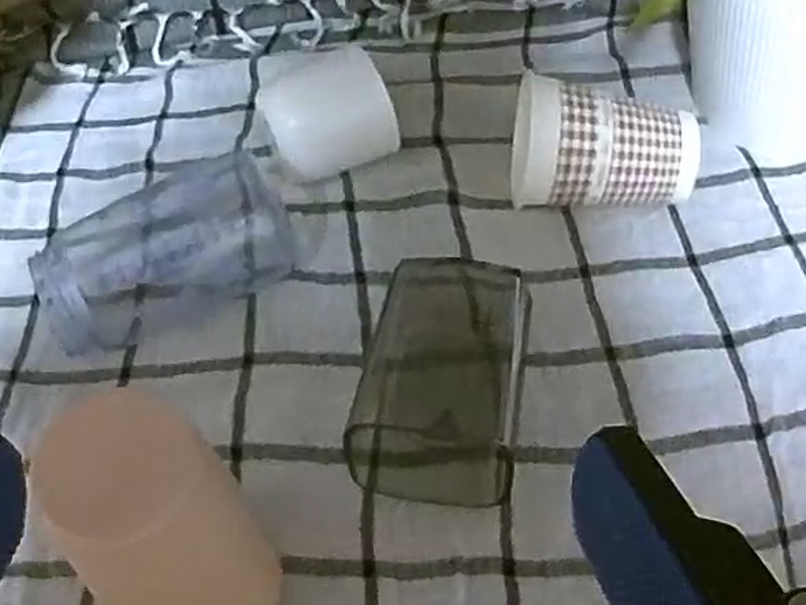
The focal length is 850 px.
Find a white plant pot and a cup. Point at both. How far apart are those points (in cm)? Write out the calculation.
White plant pot: at (790, 13), depth ≈ 37.2 cm
Cup: at (585, 148), depth ≈ 40.4 cm
Gap across the image ≈ 13.1 cm
Depth gap = 40.4 − 37.2 = 3.2 cm
Straight-line distance = √(gap across the image² + depth gap²) = √(13.1² + 3.2²) = 13.5 cm
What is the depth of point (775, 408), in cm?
33.4
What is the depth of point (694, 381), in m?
0.355
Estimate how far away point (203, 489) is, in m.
0.251
